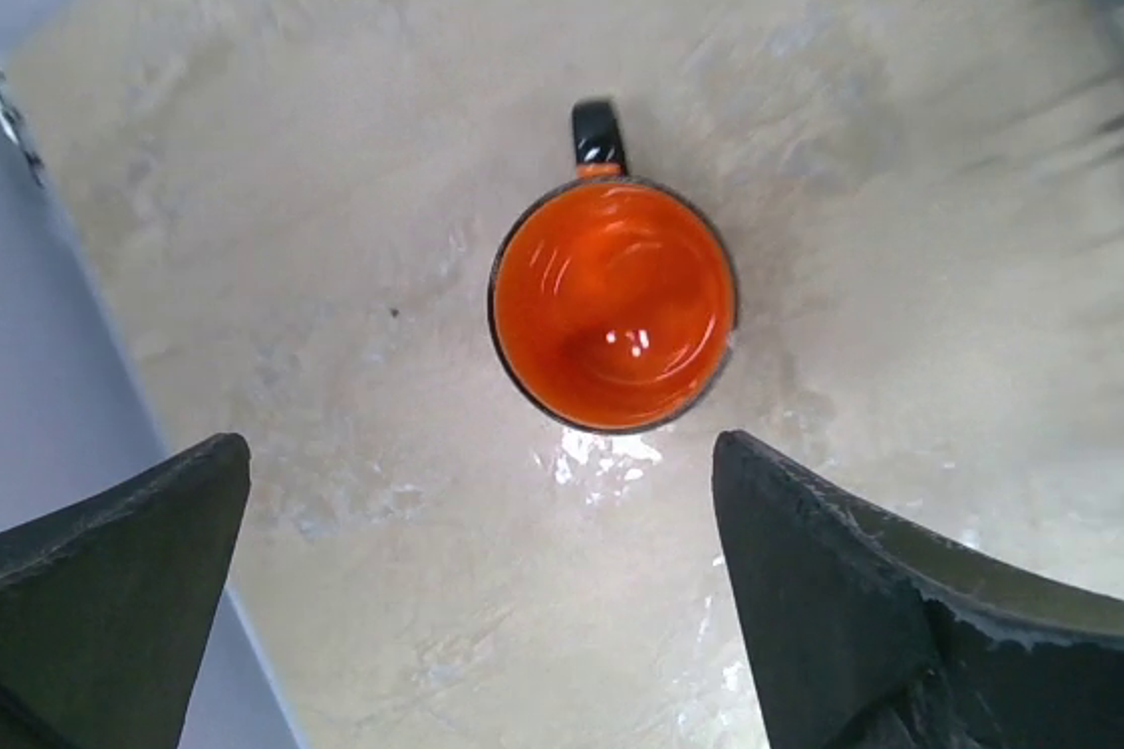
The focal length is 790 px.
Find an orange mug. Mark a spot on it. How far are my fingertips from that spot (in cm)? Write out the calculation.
Where the fingertips would meet: at (478, 451), depth: about 14.8 cm
Orange mug: at (613, 307), depth: about 34.2 cm
Ahead = object depth - fingertip depth = 34.2 - 14.8 = 19.4 cm
Right of the fingertips: about 4.8 cm
Down from the fingertips: about -3.0 cm
Distance = sqrt(ahead^2 + right^2 + down^2) = sqrt(19.4^2 + 4.8^2 + (-3.0)^2) = 20.2 cm
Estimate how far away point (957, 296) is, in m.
0.320
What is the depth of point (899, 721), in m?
0.078
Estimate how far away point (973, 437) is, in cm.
32.0
